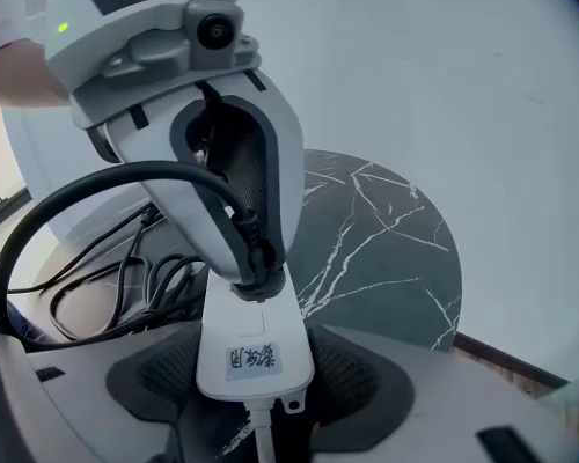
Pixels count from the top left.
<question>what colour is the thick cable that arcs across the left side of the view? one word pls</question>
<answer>Black</answer>
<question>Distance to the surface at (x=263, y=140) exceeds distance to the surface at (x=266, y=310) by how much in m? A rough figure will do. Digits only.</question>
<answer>0.03</answer>
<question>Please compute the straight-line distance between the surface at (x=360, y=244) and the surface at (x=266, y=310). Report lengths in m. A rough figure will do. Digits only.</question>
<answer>0.13</answer>
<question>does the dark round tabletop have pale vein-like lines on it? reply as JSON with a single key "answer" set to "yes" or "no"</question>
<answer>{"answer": "yes"}</answer>
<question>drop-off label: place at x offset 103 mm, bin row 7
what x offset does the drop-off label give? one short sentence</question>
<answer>The label gives an x offset of 103 mm.</answer>
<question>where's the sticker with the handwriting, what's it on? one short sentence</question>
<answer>The handwritten sticker is on the white block held between the gripper's fingers.</answer>
